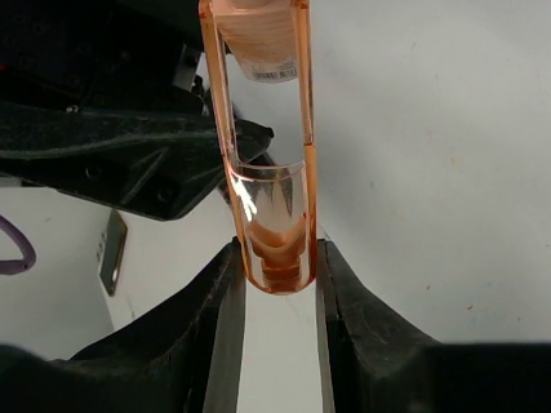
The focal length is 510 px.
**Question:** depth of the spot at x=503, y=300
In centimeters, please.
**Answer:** About 33.7 centimeters.

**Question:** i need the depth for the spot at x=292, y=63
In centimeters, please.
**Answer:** About 12.5 centimeters.

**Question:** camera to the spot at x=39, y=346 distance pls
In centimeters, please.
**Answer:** About 111.7 centimeters.

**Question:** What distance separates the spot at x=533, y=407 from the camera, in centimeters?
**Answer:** About 3.1 centimeters.

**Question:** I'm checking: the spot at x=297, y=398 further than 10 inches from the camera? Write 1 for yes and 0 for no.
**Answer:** 1

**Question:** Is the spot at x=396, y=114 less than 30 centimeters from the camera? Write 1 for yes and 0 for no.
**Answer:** 0

